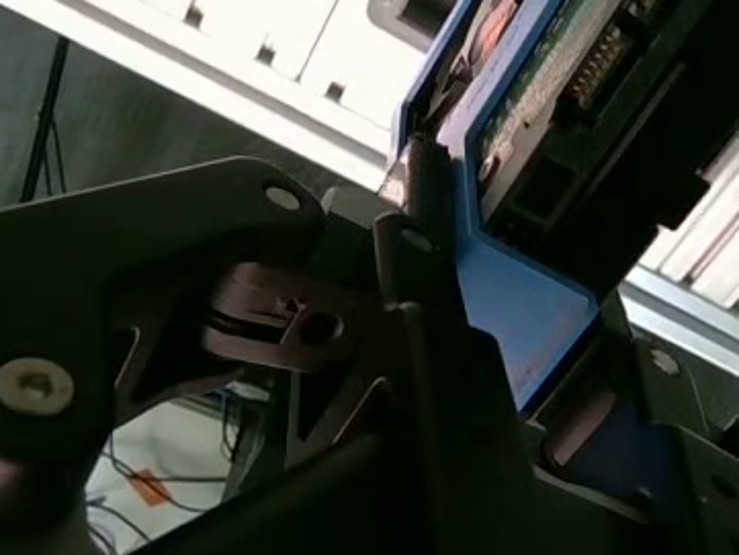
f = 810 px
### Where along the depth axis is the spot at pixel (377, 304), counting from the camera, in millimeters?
113 millimeters

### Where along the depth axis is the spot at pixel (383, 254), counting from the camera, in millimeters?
110 millimeters

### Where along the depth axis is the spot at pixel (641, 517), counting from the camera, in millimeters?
90 millimeters

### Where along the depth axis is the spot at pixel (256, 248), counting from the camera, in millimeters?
104 millimeters

